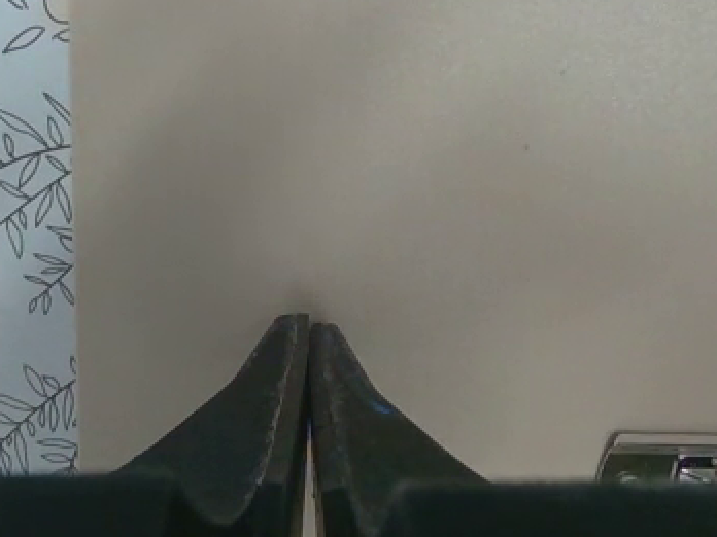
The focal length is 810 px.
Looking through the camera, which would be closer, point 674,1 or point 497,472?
point 674,1

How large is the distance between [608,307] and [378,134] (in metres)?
0.06

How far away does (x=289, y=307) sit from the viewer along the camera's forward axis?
14.9cm

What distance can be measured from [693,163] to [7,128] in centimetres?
12.1

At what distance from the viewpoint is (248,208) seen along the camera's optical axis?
0.14 m

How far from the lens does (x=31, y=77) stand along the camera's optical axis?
0.13m

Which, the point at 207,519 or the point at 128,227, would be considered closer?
the point at 207,519

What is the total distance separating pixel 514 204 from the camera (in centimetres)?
14.7

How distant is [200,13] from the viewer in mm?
131

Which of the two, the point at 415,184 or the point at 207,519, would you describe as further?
the point at 415,184

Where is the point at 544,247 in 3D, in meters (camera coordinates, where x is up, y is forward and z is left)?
(0.004, 0.151, -0.034)

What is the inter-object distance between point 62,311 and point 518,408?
8.9 centimetres

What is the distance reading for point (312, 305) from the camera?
0.15 metres

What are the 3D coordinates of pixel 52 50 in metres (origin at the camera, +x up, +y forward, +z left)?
(0.036, 0.130, 0.051)

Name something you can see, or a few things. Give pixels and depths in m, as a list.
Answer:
- folder (538, 48): 0.139 m

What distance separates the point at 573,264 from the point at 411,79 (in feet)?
0.15

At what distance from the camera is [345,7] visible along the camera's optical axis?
0.437 feet

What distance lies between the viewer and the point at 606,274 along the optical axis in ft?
0.50
